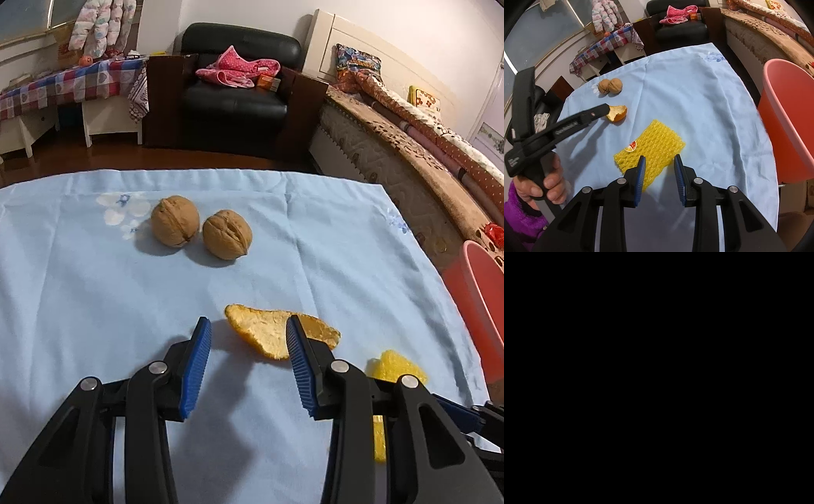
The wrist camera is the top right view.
Q: quick check: the spot at pixel <700, 174> or the spot at pixel <589, 159> closer to cam?
A: spot at pixel <700, 174>
Q: Depth check: which is nearer the camera, the spot at pixel <729, 80> or the spot at pixel <745, 151>?
A: spot at pixel <745, 151>
Q: Which of these is closer to the viewer: the spot at pixel <631, 123> or the spot at pixel <653, 208>?
A: spot at pixel <653, 208>
